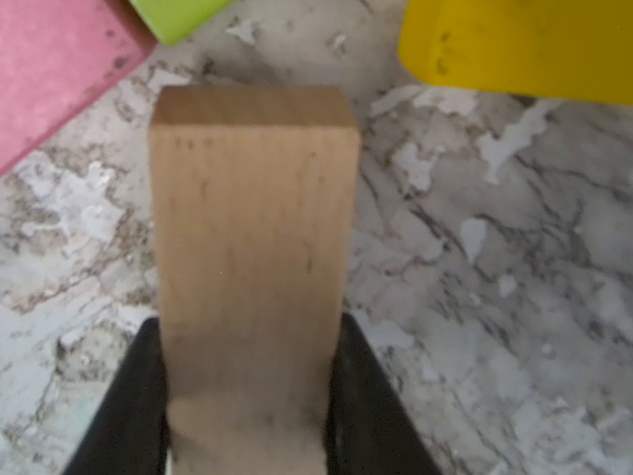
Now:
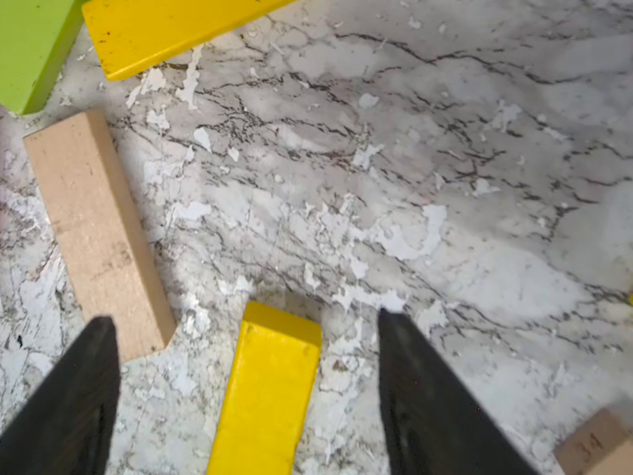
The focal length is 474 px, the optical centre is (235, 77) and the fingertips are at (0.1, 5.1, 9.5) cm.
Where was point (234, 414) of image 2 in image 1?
out of view
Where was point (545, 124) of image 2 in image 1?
out of view
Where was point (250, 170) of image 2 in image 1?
[514, 320]
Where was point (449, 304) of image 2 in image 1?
out of view
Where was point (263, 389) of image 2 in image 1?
out of view
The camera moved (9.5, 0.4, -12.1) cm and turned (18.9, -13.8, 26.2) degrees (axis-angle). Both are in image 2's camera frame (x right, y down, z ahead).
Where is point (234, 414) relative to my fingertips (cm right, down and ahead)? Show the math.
Same point in image 1: out of view, so can't triangulate
Depth by eye ≈ 17.5 cm
Right of the camera ≈ 0.0 cm
Down from the camera ≈ 11.6 cm
From the fingertips = (right, down, depth) - fingertips = (0.0, 11.6, 17.5) - (0.1, 5.1, 9.5) = (-0.1, 6.5, 8.0) cm
Between the fingers? no
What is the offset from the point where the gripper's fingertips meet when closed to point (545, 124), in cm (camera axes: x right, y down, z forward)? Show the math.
Same point in image 1: out of view, so can't triangulate
Depth by eye ≈ 17.0 cm
Right of the camera = (x - centre x) · depth / focal length = (545 - 235) · 17.0 / 474 = 11.1 cm
Down from the camera = (y - centre y) · depth / focal length = (124 - 77) · 17.0 / 474 = 1.7 cm
From the fingertips = (right, down, depth) - fingertips = (11.1, 1.7, 17.0) - (0.1, 5.1, 9.5) = (11.0, -3.4, 7.5) cm
Between the fingers? no
